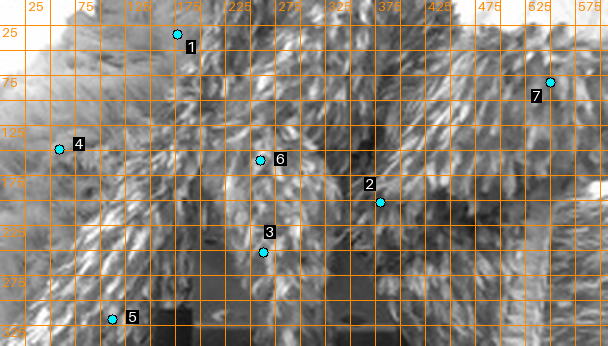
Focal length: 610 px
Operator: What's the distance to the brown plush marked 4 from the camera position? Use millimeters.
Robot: 138 millimeters
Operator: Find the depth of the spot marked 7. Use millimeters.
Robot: 98 millimeters
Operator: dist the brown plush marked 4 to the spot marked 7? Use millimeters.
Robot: 102 millimeters
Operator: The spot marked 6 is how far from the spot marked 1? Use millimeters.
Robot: 65 millimeters
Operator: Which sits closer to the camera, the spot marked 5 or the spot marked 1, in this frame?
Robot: the spot marked 5
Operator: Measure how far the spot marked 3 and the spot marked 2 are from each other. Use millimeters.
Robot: 25 millimeters
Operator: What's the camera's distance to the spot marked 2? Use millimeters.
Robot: 100 millimeters
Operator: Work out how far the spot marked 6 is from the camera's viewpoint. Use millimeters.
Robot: 90 millimeters
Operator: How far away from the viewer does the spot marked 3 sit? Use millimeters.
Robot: 84 millimeters
